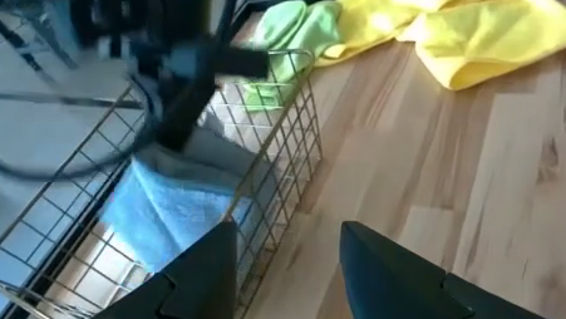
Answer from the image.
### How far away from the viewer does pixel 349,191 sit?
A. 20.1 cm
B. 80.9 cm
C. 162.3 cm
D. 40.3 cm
D. 40.3 cm

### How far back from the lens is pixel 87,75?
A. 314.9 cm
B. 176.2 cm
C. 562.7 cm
A. 314.9 cm

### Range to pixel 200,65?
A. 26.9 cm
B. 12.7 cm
A. 26.9 cm

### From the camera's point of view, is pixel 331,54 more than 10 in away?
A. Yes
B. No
A. Yes

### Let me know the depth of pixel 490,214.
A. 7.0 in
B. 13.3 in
B. 13.3 in

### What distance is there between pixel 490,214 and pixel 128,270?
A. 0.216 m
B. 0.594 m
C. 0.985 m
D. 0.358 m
D. 0.358 m

